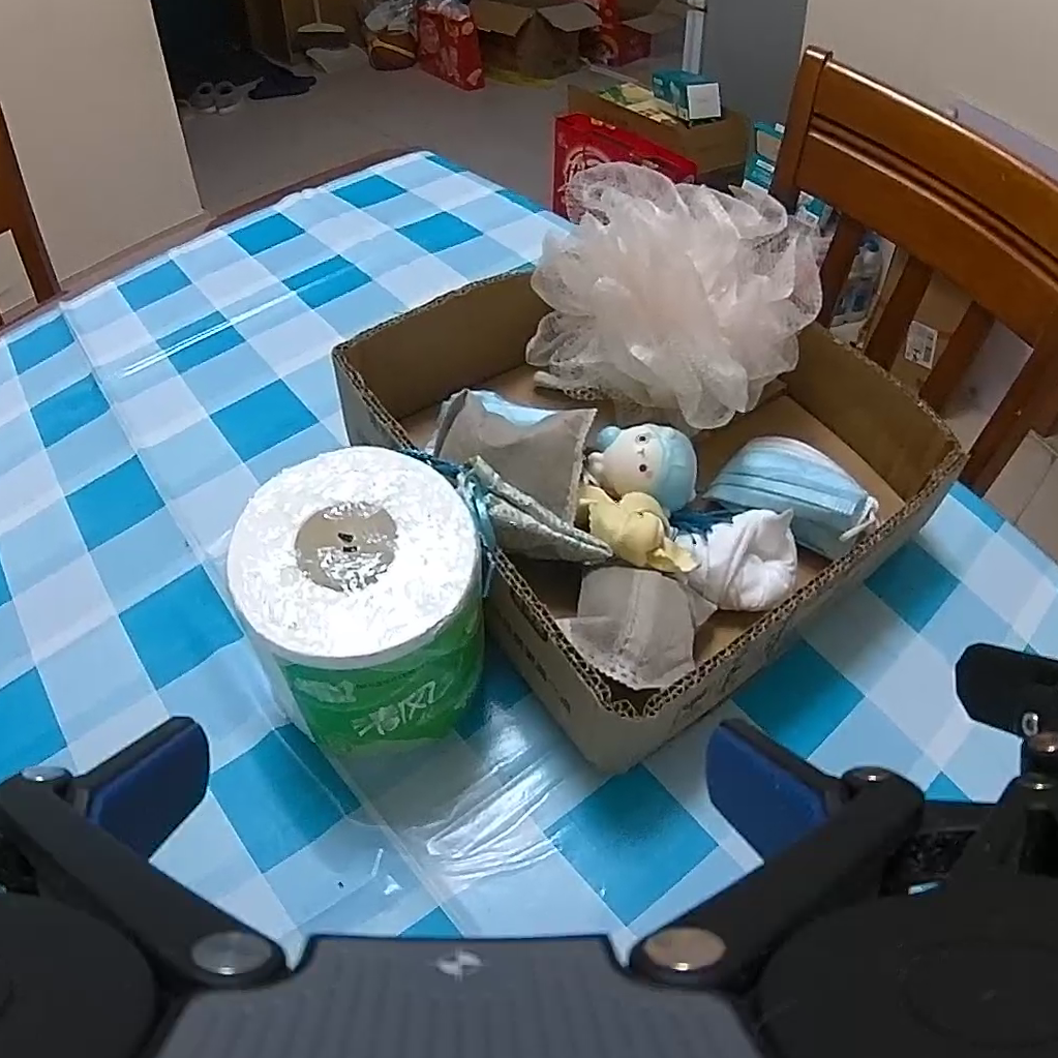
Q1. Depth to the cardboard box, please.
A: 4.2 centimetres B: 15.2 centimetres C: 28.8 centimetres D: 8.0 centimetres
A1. C

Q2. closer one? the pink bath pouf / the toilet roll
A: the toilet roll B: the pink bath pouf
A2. A

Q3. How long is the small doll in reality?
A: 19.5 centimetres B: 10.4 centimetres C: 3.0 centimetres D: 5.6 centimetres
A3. D

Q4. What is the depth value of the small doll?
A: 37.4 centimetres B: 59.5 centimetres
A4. A

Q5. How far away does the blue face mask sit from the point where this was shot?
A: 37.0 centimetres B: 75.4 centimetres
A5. A

